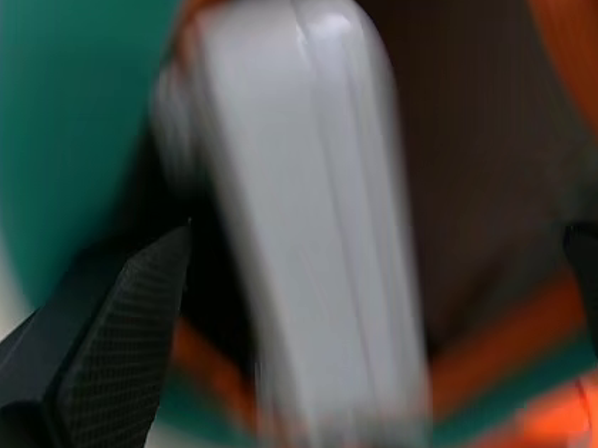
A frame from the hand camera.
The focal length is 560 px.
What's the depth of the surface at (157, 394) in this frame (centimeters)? Approximately 8.5 centimeters.
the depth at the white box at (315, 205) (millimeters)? I'd say 83 millimeters.
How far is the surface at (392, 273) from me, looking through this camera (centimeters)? About 9.0 centimeters from the camera.
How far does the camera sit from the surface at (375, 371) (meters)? Roughly 0.098 meters.
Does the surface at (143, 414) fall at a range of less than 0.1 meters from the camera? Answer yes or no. yes
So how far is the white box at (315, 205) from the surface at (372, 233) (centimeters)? I'd say 1.0 centimeters.
